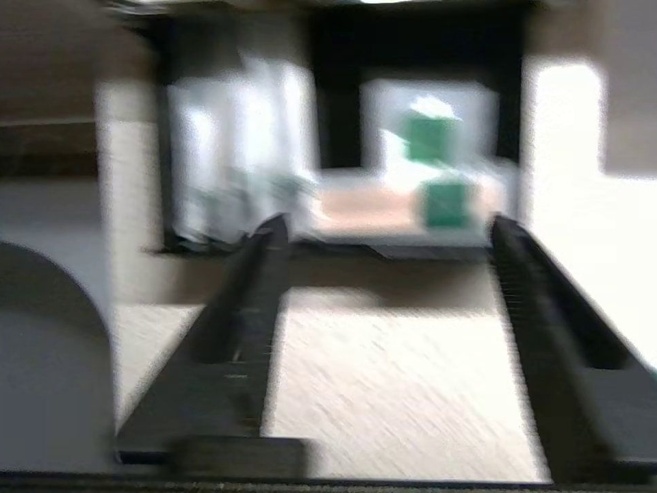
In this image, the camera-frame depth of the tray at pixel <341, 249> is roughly 10.6 inches.
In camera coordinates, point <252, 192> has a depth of 10.3 inches.
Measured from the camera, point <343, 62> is 10.0 inches away.
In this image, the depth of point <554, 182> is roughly 10.3 inches.
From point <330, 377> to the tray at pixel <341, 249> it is 3.5 inches.
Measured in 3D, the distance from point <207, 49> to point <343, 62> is 3.0 inches.
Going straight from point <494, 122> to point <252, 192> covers 5.7 inches.
